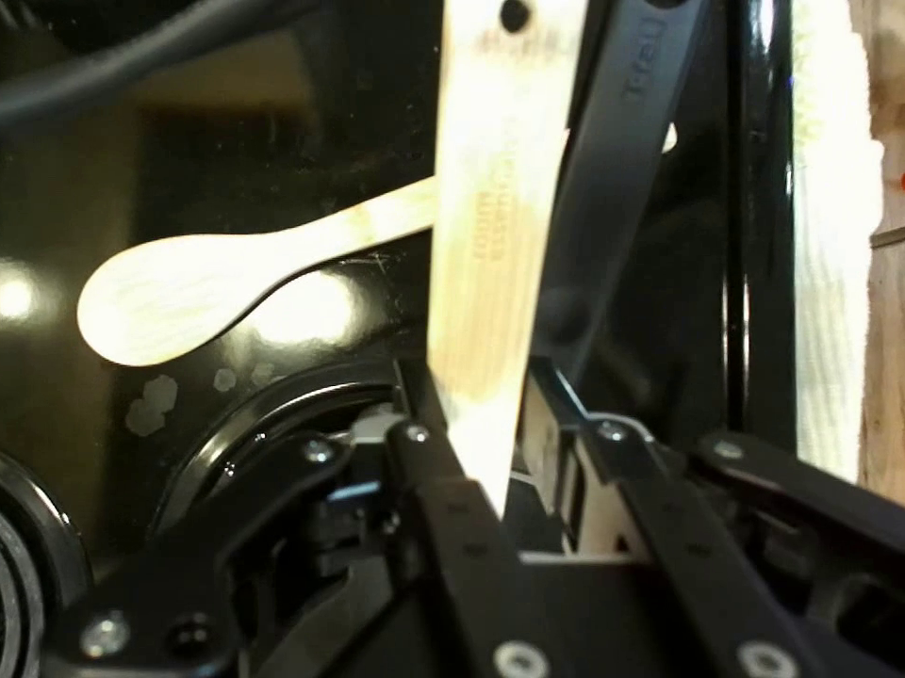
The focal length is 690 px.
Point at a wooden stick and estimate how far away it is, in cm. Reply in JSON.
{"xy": [506, 62], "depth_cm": 13.0}
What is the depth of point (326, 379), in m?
0.329
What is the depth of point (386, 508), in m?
0.120
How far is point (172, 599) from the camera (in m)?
0.086
